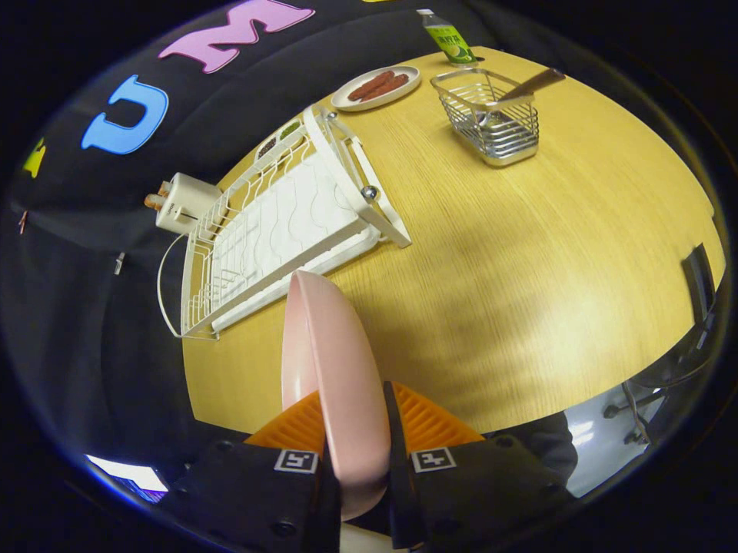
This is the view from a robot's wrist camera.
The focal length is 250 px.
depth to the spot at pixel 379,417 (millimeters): 82
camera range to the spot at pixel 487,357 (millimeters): 180
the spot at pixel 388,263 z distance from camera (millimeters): 256
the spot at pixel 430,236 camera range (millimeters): 238
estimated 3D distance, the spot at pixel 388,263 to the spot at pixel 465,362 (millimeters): 133
